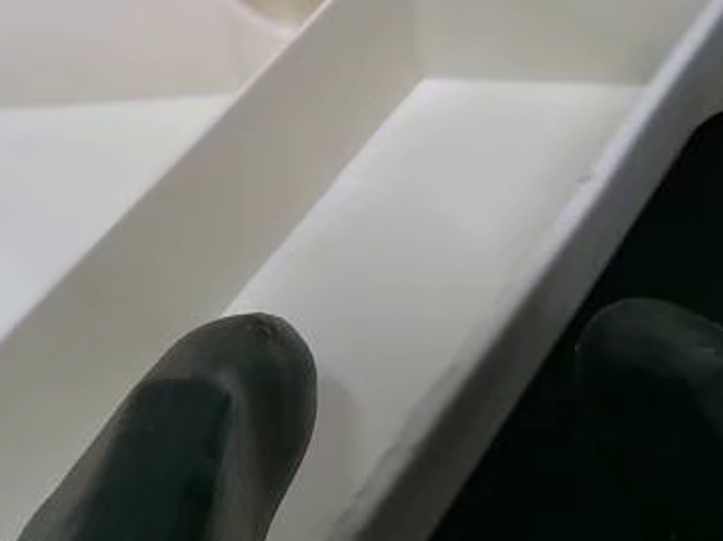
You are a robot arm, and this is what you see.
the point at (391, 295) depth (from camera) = 140mm
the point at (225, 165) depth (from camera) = 141mm
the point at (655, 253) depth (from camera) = 136mm
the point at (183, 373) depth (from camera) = 77mm
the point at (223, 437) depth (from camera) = 69mm
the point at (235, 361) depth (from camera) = 81mm
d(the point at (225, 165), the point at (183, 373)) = 70mm
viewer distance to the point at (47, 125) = 181mm
